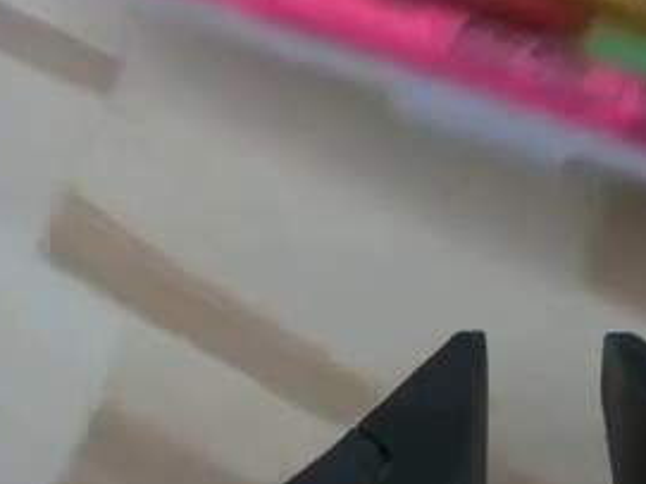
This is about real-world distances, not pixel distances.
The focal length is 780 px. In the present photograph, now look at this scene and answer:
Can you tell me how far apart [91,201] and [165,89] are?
28 millimetres

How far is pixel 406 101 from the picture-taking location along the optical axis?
5.72 inches

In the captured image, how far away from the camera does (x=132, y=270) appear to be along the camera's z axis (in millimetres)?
167

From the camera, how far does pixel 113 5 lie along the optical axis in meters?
0.171

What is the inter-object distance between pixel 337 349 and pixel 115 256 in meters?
0.051

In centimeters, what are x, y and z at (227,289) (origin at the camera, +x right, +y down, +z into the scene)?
(-1.8, 0.9, 15.8)

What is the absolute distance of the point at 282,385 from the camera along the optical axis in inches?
6.04

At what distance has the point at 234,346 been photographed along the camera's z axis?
6.20 inches

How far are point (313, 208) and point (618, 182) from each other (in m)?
0.057

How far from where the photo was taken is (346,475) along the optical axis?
0.067m

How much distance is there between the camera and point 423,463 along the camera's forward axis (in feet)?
0.223

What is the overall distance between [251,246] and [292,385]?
0.028 metres

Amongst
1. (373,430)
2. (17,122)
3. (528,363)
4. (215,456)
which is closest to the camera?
(373,430)

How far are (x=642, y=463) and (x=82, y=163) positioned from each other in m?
0.130

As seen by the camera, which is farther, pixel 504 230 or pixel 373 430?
pixel 504 230

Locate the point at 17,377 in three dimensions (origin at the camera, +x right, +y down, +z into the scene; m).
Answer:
(-0.062, 0.028, 0.176)

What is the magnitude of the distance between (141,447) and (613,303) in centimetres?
9.7

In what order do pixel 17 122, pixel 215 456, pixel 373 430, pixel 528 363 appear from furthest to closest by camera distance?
1. pixel 17 122
2. pixel 215 456
3. pixel 528 363
4. pixel 373 430

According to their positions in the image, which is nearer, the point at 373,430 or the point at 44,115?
the point at 373,430

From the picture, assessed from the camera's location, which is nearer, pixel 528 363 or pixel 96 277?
pixel 528 363

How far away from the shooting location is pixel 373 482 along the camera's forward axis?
0.214 feet

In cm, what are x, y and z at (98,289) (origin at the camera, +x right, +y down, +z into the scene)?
(-4.4, 1.0, 17.0)

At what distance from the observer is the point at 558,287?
5.26 inches
